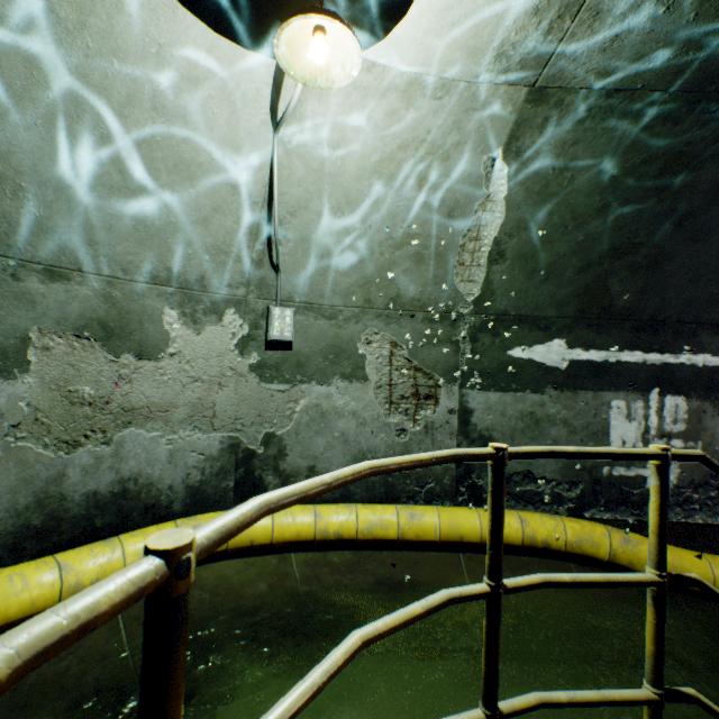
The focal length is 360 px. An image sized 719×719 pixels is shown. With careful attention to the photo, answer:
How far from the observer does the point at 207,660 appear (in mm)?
2844

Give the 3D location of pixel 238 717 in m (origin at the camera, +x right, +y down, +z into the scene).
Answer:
(-0.85, 2.53, 2.54)

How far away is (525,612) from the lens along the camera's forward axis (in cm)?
355

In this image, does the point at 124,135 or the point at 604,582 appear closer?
the point at 604,582

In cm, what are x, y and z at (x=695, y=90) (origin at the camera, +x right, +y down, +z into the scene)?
(258, -206, 276)

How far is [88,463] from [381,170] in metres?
3.95

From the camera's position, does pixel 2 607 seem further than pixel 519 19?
Yes

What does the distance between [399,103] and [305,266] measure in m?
1.82

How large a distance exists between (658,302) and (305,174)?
176 inches

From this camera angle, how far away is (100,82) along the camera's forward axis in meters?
2.52

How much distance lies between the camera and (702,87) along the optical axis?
2.72 meters

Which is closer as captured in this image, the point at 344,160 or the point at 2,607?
the point at 2,607

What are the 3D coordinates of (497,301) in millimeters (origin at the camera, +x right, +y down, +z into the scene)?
(1714, -720, 4477)

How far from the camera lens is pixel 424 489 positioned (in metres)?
4.60

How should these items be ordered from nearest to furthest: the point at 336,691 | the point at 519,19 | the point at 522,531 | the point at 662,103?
the point at 519,19 < the point at 336,691 < the point at 662,103 < the point at 522,531

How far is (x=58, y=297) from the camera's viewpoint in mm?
3061

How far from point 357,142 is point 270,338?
216 cm

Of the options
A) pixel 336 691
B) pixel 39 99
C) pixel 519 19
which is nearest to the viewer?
pixel 519 19

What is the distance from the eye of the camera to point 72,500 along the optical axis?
3230 mm

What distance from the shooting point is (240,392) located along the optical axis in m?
4.12

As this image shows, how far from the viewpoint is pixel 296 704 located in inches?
33.0

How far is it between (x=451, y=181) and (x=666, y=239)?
8.55 feet

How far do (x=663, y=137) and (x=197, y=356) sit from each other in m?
4.98
